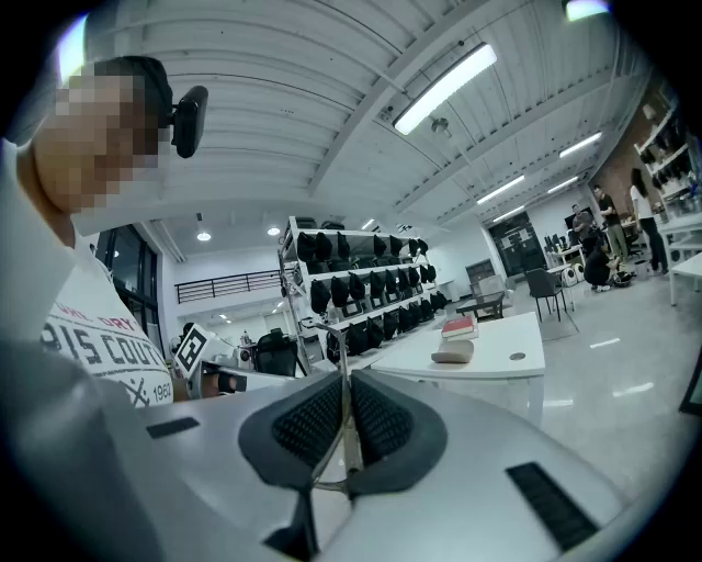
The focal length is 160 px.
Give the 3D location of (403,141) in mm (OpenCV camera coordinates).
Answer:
(673, -1845, 1665)

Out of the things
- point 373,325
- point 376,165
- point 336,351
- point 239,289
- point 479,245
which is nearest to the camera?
point 336,351

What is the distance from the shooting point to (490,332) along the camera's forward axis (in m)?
0.700

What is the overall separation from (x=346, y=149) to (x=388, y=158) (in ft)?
2.694

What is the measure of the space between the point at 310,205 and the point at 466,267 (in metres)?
4.852

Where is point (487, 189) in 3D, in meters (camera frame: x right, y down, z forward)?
(3.393, -2.382, 3.056)

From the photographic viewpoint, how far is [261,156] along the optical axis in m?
1.372

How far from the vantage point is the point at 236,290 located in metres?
5.602

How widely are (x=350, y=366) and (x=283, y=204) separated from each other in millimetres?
2112

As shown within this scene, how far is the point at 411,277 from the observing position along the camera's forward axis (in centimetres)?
194.4

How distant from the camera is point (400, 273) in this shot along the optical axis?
1822mm

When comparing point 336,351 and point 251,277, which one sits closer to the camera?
point 336,351

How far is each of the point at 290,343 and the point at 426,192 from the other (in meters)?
3.202

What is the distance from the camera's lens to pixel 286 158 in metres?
1.524

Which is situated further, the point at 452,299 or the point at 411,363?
the point at 452,299

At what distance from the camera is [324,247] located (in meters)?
1.331

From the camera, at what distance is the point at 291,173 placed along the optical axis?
1.752 metres

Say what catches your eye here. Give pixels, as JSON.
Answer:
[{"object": "glasses", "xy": [352, 444]}]
